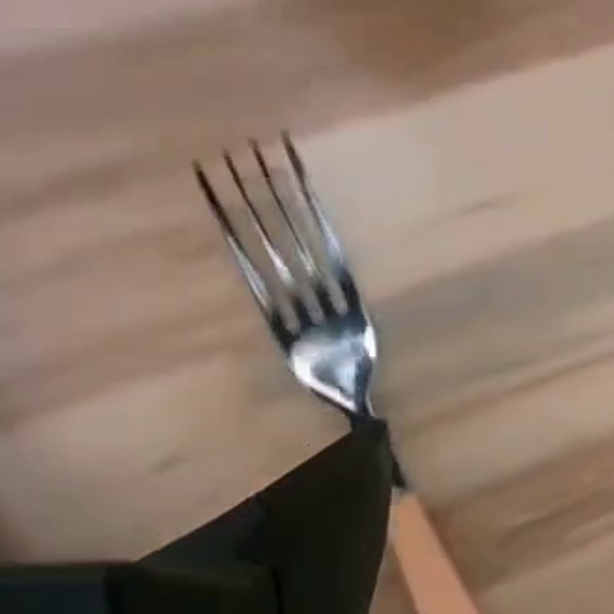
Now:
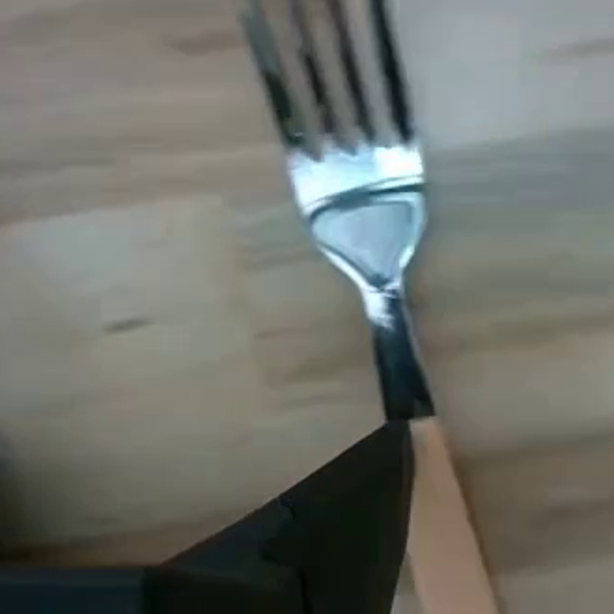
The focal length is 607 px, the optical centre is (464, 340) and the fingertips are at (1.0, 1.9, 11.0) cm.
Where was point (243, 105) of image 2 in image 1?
[225, 290]
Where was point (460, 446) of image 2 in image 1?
[430, 501]
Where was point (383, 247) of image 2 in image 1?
[350, 371]
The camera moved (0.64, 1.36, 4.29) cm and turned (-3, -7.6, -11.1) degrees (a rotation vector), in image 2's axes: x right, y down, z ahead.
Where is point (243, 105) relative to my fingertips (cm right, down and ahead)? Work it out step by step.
Match in image 1: (225, 290)
Lens distortion: small
Without the rotation = (225, 290) rotated by (3, 7.6, 11.1) degrees = (328, 225)
Shift in y = 225 - 105 = 120 px
Pixels from centre = 225 - 340 = -115 px
Depth = (focal length * move down - pixels from centre * move ahead) / shift = (607 * 1.36 - (-115) * 4.29) / 120 = (825.52 - (-493.35)) / 120 = 1318.87 / 120 = 11.0 cm
Right of the camera = (x - centre x) * depth / focal length = (243 - 464) * 11.0 / 607 = -4.0 cm
Down from the camera = (y - centre y) * depth / focal length = (105 - 340) * 11.0 / 607 = -4.3 cm
From the fingertips = (right, down, depth) - fingertips = (-4.0, -4.3, 11.0) - (1.0, 1.9, 11.0) = (-5.0, -6.2, 0.0) cm
If I closed now, would that point be between the fingertips? no
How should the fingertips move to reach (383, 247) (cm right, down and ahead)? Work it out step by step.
Match in image 1: (350, 371)
Lens distortion: small
Without the rotation = (350, 371) rotated by (3, 7.6, 11.1) degrees = (431, 325)
Shift in y = 325 - 247 = 78 px
Pixels from centre = 325 - 340 = -15 px
Depth = (focal length * move down - pixels from centre * move ahead) / shift = (607 * 1.36 - (-15) * 4.29) / 78 = (825.52 - (-64.35)) / 78 = 889.87 / 78 = 11.4 cm
Right of the camera = (x - centre x) * depth / focal length = (383 - 464) * 11.4 / 607 = -1.5 cm
Down from the camera = (y - centre y) * depth / focal length = (247 - 340) * 11.4 / 607 = -1.7 cm
From the fingertips = (right, down, depth) - fingertips = (-1.5, -1.7, 11.4) - (1.0, 1.9, 11.0) = (-2.5, -3.6, 0.4) cm
If I closed now, would that point be between the fingertips? no
